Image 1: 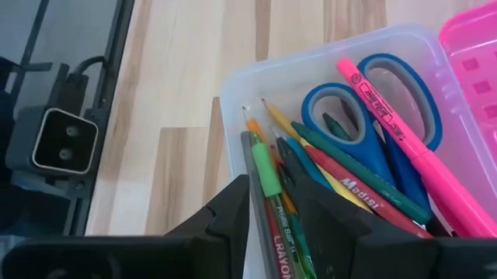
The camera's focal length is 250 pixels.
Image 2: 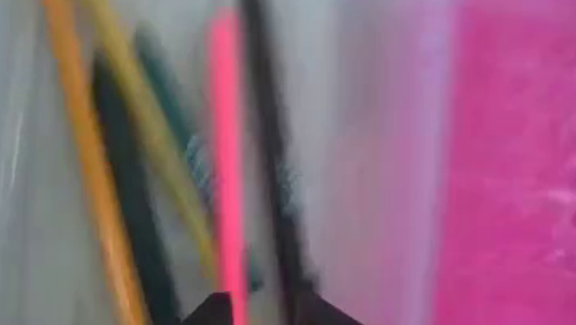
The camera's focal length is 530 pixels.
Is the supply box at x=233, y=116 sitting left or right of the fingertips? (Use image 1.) left
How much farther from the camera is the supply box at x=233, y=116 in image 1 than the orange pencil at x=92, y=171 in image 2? 4.1 centimeters
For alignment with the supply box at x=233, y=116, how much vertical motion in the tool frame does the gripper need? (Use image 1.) up 0.5 centimeters
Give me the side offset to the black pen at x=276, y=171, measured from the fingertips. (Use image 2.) right 0.9 centimeters
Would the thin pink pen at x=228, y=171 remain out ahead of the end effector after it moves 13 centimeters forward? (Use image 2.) no
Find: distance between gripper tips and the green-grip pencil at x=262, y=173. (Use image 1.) roughly 4.7 centimeters
